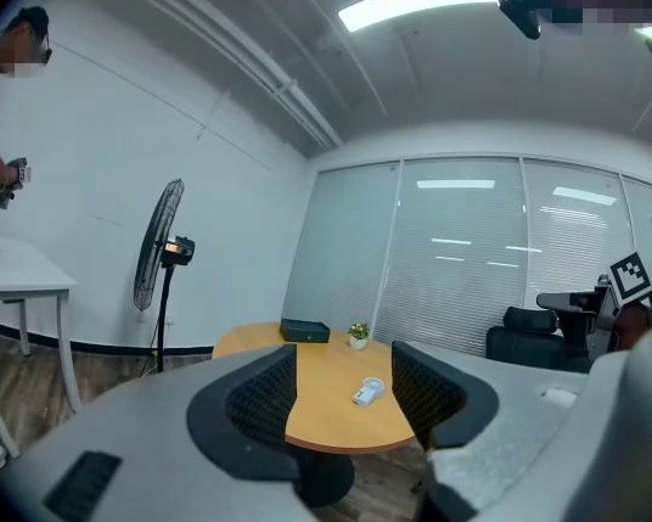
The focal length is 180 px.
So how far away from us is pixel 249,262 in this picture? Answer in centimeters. 196.6 cm
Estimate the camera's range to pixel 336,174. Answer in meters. 2.149 m
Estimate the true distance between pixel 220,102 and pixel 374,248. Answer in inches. 89.3 in
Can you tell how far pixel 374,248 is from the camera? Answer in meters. 1.654 m
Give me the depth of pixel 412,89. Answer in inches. 65.0 in
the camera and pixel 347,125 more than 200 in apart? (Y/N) N
